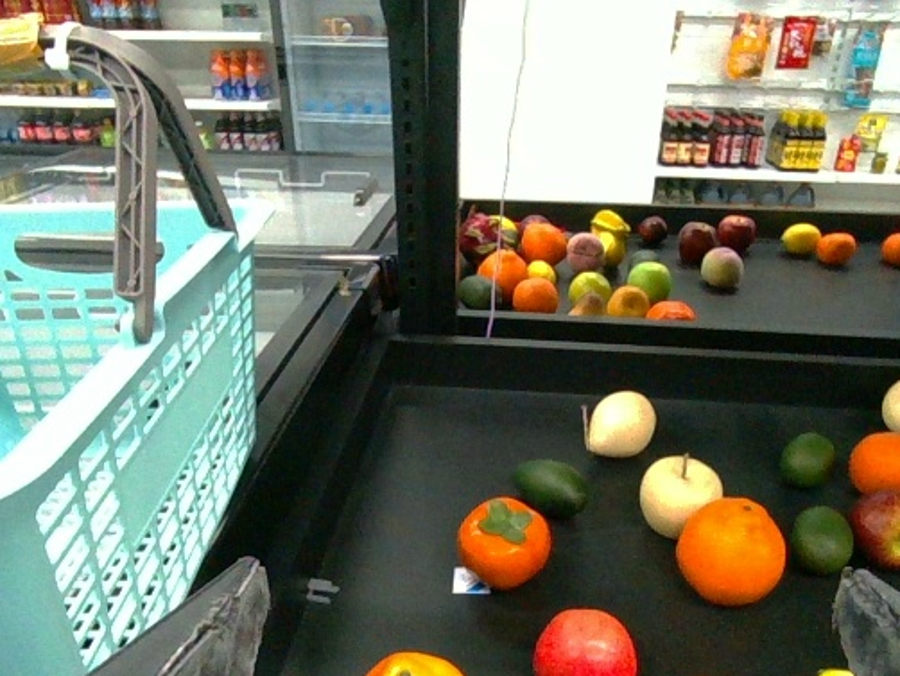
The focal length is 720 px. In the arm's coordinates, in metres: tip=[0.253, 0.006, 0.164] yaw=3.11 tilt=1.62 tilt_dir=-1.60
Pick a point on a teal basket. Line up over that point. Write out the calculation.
Teal basket: pixel (77, 411)
Where the gripper would land: below the image
Gap right in the image ≈ -0.163 m
Gap up in the image ≈ 0.165 m
Image right, in the arm's axes = (cos(yaw), sin(yaw)) = (cos(3.11), sin(3.11)) = (-1.000, 0.032)
Image up, in the arm's axes = (-sin(yaw), cos(yaw)) = (-0.032, -1.000)
Move = gap right × image right + gap up × image up = -0.163 × (-1.000, 0.032) + 0.165 × (-0.032, -1.000) = (0.158, -0.170) m
New position = tip + move = (0.253, 0.006) + (0.158, -0.170) = (0.411, -0.164) m
Distance to move = √(0.158² + (-0.170)²) = 0.232 m
Lined up to begin with (within 0.02 m)? 0.232 ≥ 0.02, so no
